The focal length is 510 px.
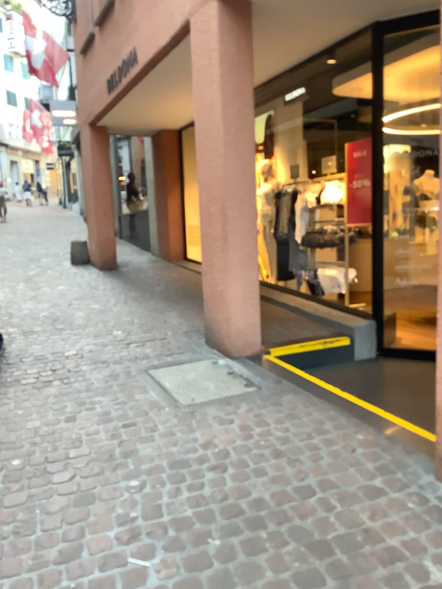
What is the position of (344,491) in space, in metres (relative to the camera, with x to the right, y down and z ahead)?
(0.51, 0.82, 2.13)

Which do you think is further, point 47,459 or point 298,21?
point 298,21

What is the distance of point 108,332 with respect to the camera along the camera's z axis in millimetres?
4617

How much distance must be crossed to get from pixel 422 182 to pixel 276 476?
298cm

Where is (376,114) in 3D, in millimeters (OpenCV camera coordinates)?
(1320, -1537, 4339)

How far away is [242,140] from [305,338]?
1.82 m

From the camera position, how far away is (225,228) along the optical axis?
3818 millimetres

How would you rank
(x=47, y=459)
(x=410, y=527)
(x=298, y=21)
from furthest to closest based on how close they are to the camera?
1. (x=298, y=21)
2. (x=47, y=459)
3. (x=410, y=527)

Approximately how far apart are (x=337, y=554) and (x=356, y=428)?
98 centimetres

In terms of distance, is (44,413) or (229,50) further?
(229,50)

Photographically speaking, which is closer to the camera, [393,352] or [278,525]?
[278,525]

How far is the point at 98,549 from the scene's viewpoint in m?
1.85

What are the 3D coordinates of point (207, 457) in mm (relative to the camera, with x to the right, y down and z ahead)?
(-63, 784, 2466)

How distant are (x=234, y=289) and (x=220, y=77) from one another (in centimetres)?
156

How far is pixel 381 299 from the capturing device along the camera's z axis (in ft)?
14.7

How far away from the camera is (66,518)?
79.9 inches

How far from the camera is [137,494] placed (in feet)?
7.15

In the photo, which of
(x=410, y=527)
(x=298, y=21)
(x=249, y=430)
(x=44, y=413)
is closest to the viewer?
(x=410, y=527)

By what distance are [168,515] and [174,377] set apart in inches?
62.6

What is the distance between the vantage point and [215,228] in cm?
383

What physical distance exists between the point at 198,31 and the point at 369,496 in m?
3.49

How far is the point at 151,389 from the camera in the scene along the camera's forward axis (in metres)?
3.37

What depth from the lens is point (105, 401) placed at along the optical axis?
3.17 meters
